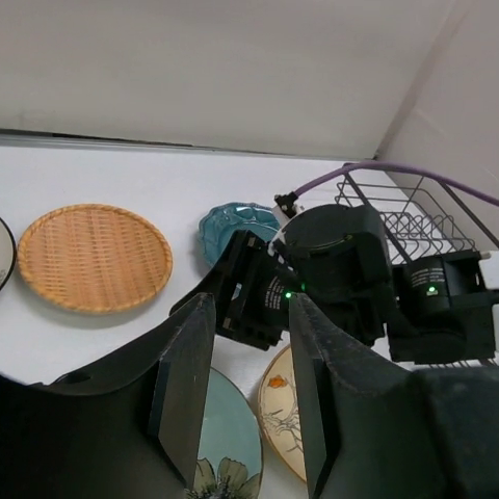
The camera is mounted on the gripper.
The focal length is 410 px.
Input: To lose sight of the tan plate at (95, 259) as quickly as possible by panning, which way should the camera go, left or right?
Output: right
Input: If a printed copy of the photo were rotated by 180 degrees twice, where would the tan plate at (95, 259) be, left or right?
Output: left
